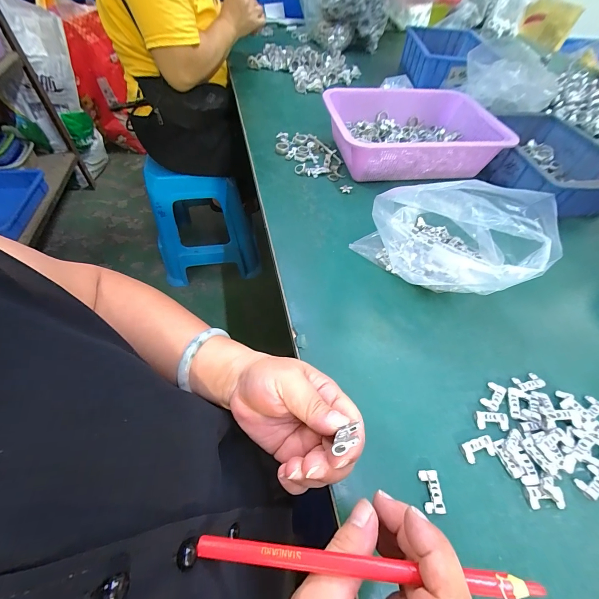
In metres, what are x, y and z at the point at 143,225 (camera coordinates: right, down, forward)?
(-0.791, -0.375, 1.461)

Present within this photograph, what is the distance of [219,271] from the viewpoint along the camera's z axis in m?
1.240

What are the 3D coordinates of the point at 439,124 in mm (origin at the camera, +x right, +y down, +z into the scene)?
(298, -373, 617)

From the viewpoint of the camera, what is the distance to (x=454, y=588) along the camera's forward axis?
0.121 meters

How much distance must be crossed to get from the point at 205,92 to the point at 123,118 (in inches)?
54.27

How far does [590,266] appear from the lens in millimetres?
424

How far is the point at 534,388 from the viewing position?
30.2 cm

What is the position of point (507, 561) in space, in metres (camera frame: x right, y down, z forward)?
(0.160, 0.201, 0.222)

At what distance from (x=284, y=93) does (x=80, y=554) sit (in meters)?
0.880

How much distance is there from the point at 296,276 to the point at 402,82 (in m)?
0.544

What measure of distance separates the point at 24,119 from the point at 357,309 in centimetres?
175.2

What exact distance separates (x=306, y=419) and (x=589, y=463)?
0.900ft

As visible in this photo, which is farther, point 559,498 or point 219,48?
point 219,48

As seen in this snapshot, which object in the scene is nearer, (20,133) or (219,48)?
(219,48)

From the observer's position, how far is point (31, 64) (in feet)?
3.827

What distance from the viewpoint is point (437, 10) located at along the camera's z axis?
1.125 metres

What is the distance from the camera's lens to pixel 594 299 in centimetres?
38.9

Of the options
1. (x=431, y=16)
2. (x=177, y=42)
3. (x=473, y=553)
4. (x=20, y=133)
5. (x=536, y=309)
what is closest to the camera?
(x=473, y=553)

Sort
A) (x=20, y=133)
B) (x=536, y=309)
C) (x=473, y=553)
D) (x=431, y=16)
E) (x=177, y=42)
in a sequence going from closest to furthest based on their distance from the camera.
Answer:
(x=473, y=553)
(x=536, y=309)
(x=177, y=42)
(x=431, y=16)
(x=20, y=133)

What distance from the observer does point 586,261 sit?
427 millimetres

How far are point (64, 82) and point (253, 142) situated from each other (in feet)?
4.290

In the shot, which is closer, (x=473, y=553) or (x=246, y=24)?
(x=473, y=553)

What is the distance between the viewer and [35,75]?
118.2 cm
